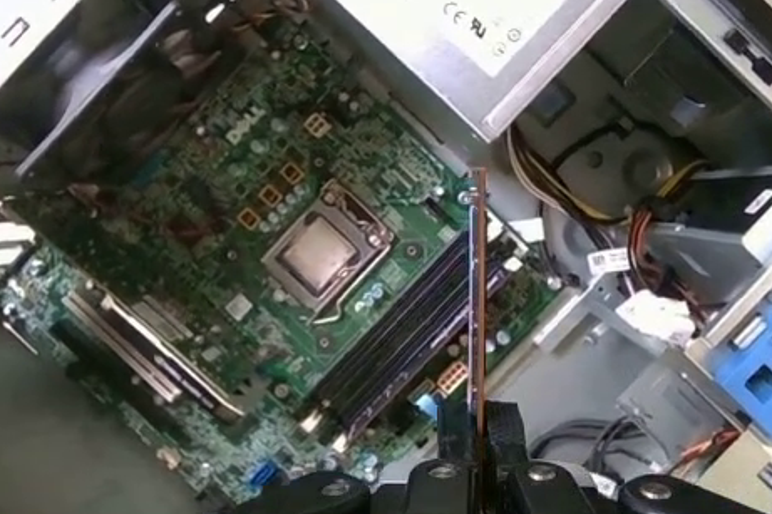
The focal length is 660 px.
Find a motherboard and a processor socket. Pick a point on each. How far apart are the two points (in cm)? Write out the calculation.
Motherboard: pixel (258, 300), depth ≈ 39.2 cm
Processor socket: pixel (340, 238), depth ≈ 38.5 cm
Gap in the image plane ≈ 6.2 cm
Depth gap = 39.2 - 38.5 = 0.7 cm
Distance = √(gap in the image plane² + depth gap²) = √(6.2² + 0.7²) = 6.2 cm
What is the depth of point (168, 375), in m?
0.388
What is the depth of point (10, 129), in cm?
25.1
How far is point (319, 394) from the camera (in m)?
0.387
